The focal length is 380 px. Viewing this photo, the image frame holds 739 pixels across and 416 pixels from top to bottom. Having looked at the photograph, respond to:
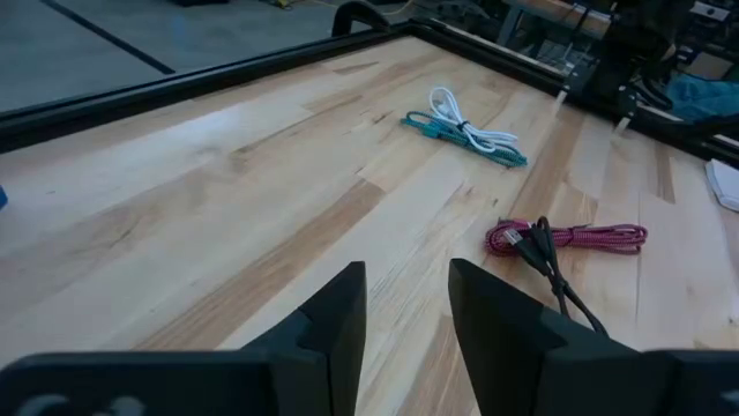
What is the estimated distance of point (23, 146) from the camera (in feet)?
0.905

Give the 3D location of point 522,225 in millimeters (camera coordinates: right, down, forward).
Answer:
(125, 12, 313)

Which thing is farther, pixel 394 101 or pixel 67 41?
pixel 67 41

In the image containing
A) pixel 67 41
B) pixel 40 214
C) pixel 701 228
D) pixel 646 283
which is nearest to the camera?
pixel 40 214

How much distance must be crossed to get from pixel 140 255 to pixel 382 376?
16.5cm

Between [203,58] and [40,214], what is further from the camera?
[203,58]

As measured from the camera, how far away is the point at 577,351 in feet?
0.186

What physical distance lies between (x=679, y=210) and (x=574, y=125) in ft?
0.639

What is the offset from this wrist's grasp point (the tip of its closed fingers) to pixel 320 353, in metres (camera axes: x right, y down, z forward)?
(-0.018, 0.003, -0.052)

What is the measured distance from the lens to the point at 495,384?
75 mm

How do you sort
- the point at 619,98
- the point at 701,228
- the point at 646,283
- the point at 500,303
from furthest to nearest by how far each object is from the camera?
the point at 619,98
the point at 701,228
the point at 646,283
the point at 500,303

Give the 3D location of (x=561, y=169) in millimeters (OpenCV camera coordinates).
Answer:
(230, -52, 454)

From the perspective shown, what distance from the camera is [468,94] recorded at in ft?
1.865

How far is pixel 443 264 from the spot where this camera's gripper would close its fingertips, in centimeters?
18.5

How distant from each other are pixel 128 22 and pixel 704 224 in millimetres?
3143

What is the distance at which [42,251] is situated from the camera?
0.217 metres

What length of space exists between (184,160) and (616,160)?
1.749 feet

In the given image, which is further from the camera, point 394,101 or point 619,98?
point 619,98

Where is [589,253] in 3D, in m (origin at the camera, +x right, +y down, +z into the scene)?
(0.198, 0.039, 0.341)

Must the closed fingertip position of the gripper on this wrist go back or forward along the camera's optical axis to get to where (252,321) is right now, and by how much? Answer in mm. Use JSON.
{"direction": "forward", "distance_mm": 106}

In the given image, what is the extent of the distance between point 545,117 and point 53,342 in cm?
61.2

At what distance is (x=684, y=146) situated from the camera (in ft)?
1.964

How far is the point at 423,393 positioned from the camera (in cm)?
20.8

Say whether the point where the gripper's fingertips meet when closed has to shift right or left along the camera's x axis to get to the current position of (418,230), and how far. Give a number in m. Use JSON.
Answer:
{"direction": "right", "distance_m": 0.027}

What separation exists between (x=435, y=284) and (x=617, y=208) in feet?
0.902

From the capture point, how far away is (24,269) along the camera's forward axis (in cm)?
20.7

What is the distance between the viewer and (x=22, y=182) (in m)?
0.251
